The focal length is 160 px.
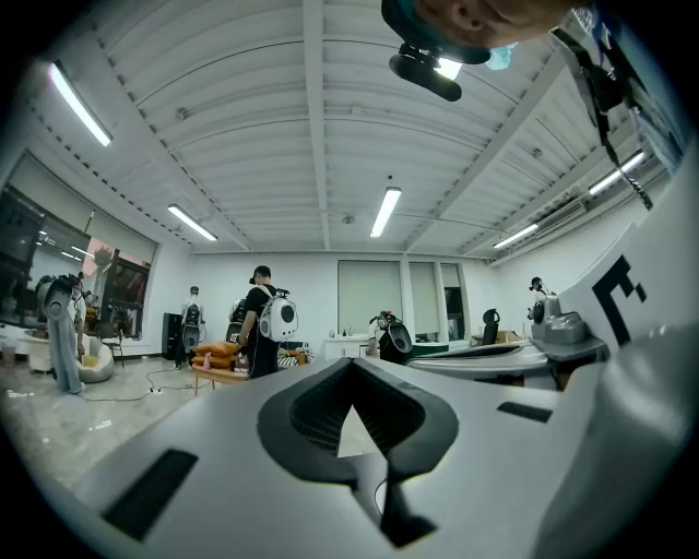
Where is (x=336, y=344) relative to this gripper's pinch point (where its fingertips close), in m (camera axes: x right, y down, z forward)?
(-0.239, 1.134, 2.714)

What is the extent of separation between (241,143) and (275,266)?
2.656m

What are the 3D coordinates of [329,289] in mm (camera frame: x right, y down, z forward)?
(-456, 255, 3621)

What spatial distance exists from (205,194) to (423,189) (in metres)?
3.192

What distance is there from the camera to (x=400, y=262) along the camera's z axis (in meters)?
3.928

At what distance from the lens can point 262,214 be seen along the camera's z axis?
2510 millimetres

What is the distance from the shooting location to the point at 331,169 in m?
1.759

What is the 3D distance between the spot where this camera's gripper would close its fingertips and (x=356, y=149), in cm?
198.7

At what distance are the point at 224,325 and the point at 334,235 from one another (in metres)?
3.156

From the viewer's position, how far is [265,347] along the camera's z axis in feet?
4.831

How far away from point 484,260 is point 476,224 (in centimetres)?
210.5

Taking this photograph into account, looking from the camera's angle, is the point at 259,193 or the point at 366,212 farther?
the point at 366,212

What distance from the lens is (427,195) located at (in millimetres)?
2158

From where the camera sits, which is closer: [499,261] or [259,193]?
[259,193]

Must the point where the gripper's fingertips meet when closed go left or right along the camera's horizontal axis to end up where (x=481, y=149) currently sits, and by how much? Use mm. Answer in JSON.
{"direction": "right", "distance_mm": 1477}

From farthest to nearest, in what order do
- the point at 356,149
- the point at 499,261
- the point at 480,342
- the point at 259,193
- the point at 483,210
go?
the point at 499,261 > the point at 480,342 > the point at 483,210 > the point at 259,193 > the point at 356,149

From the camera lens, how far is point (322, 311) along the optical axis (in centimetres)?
347.0

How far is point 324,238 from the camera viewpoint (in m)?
3.098

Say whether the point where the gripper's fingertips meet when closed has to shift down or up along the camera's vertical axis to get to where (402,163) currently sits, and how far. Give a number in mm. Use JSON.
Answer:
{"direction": "up", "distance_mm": 1402}

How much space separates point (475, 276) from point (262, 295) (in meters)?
5.017

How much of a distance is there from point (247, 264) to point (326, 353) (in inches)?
105.70

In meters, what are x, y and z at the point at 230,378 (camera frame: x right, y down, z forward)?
(-1.305, 1.101, 1.412)

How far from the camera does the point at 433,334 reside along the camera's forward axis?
3.650 m

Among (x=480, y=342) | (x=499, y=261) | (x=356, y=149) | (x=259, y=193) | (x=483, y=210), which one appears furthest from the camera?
(x=499, y=261)

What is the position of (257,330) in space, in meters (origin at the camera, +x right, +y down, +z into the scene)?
(-0.912, 0.513, 1.459)

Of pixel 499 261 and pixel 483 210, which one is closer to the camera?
pixel 483 210

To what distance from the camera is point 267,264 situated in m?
3.562
